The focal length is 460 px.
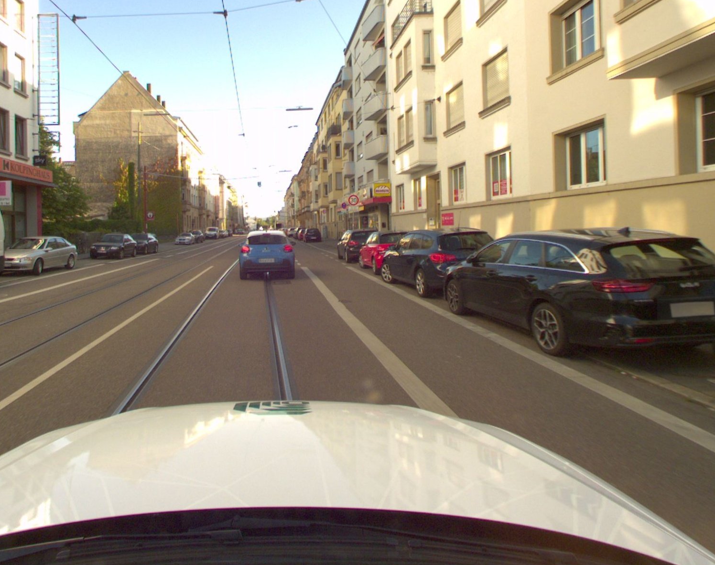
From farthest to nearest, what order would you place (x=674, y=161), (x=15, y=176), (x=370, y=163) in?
(x=370, y=163) > (x=15, y=176) > (x=674, y=161)

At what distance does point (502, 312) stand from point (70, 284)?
11375 millimetres

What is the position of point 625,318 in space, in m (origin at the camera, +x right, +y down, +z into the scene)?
(2.66, 0.32, 5.48)

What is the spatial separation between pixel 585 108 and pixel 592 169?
2.59 m

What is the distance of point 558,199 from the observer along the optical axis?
43.3 feet

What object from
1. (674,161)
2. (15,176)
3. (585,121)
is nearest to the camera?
(674,161)

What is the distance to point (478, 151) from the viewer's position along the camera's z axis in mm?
17468

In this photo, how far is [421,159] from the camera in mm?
21238

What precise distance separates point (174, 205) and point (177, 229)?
10.8 feet

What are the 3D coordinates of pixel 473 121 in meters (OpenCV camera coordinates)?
(4.12, -5.88, 17.67)

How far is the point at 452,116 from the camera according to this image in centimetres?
1980

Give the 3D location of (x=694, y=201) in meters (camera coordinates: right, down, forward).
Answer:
(5.80, -1.50, 9.47)

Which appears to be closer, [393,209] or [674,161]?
[674,161]

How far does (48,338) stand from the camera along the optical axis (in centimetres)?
607

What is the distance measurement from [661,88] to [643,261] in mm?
6057

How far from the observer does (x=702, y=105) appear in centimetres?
1005

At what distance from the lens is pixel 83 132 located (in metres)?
56.6

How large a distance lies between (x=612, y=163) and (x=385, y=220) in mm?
21461

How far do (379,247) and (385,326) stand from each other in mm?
8043

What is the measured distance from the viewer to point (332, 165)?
4706 centimetres

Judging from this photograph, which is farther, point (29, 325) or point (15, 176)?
point (15, 176)

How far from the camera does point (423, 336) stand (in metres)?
6.90

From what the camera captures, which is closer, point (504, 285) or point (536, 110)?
point (504, 285)
